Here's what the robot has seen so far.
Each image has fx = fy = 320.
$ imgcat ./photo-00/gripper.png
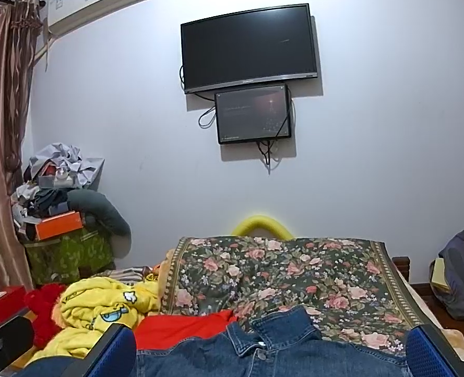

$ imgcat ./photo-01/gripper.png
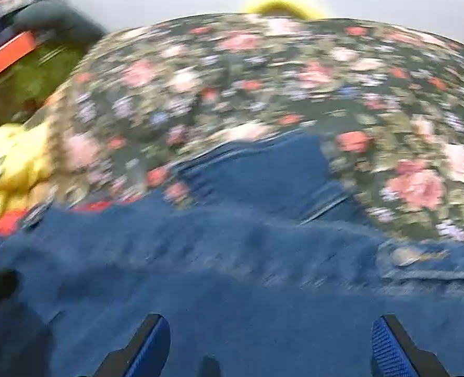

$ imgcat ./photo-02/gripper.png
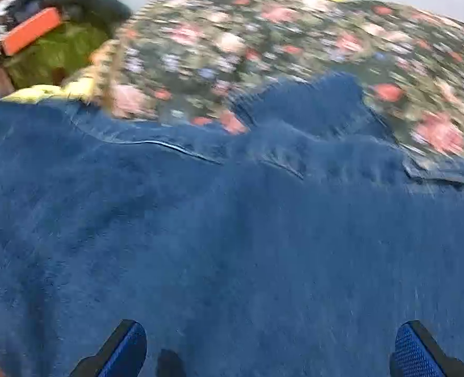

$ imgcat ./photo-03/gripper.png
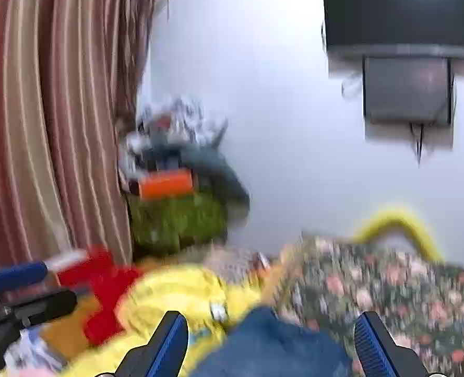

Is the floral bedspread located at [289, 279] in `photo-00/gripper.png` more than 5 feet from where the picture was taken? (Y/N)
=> N
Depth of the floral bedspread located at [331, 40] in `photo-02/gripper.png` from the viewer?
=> 1.5 feet
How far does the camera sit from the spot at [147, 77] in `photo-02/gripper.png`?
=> 1.6 feet
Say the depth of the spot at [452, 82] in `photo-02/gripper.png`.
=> 1.1 feet
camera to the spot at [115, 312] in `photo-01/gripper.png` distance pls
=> 0.6 feet
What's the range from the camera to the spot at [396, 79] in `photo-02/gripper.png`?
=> 1.1 feet
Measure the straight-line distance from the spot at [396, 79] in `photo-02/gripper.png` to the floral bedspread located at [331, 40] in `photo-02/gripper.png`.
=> 0.5 feet
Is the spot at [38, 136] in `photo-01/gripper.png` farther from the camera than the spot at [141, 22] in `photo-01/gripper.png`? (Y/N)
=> N
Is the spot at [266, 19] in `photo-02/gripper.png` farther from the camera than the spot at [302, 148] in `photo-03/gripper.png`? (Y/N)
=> N
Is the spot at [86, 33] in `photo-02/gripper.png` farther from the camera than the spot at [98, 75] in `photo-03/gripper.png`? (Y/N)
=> N
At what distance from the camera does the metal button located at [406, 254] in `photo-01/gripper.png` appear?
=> 0.6 feet
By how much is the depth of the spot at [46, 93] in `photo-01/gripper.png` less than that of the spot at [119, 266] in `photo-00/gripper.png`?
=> 2.7 feet
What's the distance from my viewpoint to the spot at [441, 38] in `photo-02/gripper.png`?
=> 1.3 feet
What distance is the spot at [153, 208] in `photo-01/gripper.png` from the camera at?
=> 0.8 feet
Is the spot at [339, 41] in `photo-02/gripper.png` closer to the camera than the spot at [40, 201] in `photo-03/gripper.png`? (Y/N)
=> Y
